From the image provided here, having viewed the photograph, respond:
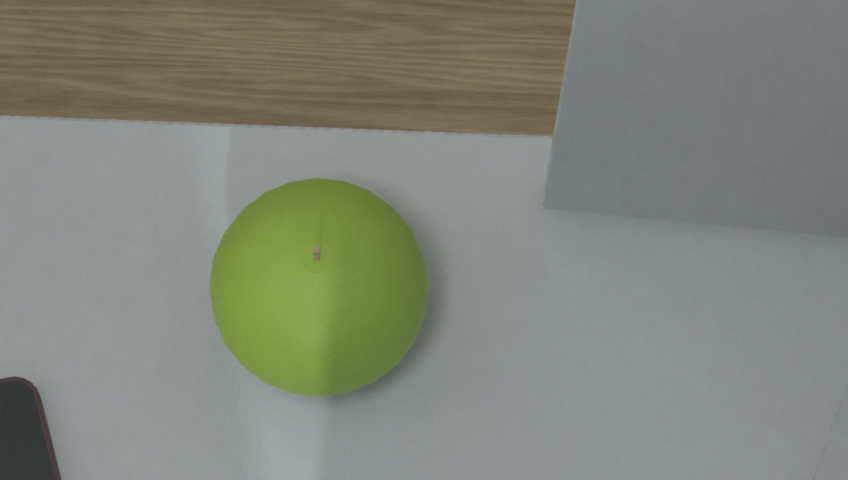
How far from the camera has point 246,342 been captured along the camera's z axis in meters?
1.070

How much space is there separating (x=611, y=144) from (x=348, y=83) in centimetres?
77.6

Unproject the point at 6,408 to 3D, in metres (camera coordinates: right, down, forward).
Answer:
(-0.162, 0.065, 1.110)

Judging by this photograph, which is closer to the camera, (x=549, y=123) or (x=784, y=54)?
(x=784, y=54)

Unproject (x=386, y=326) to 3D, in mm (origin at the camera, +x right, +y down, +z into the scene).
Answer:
(-14, 32, 1066)

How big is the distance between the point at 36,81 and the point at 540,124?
32.3 cm

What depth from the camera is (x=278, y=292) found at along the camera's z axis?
1.057 meters

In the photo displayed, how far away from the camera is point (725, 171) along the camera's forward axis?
3.545 feet

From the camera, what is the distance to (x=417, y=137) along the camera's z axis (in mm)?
1155

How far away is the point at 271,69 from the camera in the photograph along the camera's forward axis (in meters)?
1.830

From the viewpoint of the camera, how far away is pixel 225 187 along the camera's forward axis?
114.7 centimetres

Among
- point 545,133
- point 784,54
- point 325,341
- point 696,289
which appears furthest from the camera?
point 545,133

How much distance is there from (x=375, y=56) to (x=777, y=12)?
918mm

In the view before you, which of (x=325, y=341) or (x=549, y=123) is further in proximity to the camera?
(x=549, y=123)

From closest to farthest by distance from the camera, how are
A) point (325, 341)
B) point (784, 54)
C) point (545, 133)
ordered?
point (784, 54) → point (325, 341) → point (545, 133)

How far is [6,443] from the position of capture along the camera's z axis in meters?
1.106

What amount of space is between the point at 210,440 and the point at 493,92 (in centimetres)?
74.3

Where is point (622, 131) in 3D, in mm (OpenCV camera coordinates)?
(73, -40, 1050)

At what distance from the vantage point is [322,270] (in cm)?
105.7

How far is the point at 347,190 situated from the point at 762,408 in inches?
7.39

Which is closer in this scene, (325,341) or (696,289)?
(325,341)

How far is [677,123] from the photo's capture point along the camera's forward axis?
103.6cm

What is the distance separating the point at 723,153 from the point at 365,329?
148 millimetres
